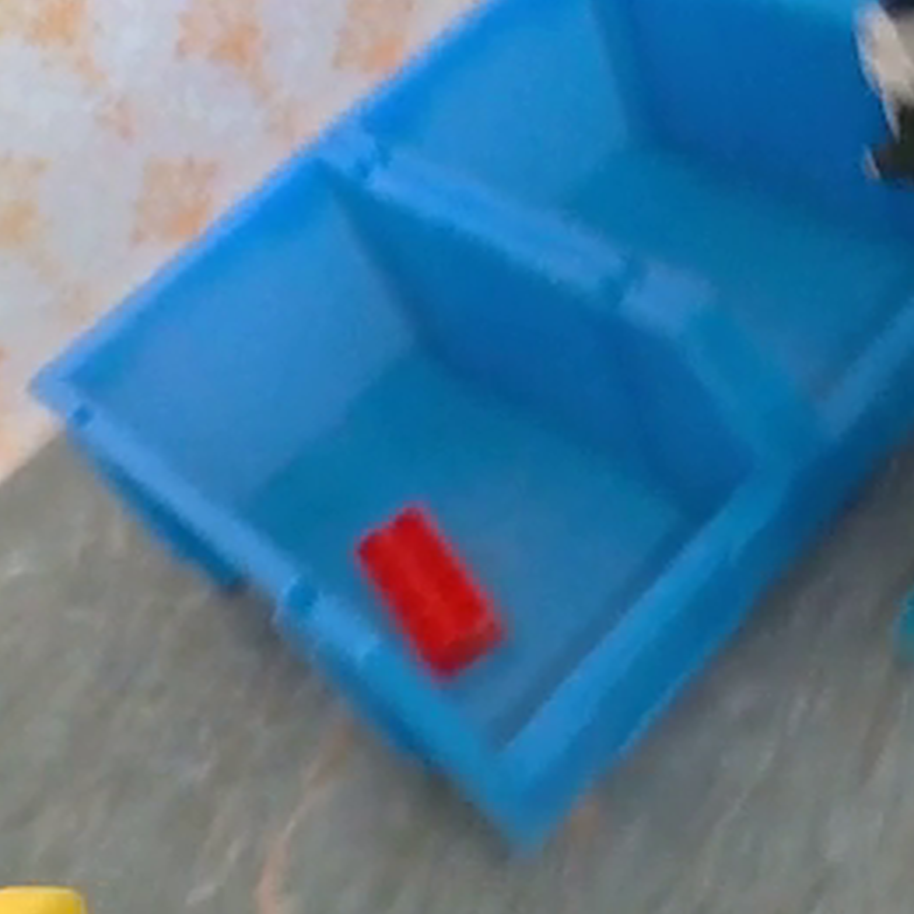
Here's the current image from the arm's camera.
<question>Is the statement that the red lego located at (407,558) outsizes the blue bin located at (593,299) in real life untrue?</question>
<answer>yes</answer>
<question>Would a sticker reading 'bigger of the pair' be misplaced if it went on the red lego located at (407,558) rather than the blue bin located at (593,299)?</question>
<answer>yes</answer>
